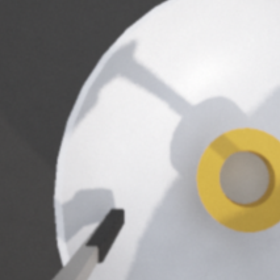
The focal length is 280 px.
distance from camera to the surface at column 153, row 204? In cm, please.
About 17.6 centimeters
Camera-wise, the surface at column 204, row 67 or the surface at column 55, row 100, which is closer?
The surface at column 204, row 67
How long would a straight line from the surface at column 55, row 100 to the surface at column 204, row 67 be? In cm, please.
About 10.7 centimeters
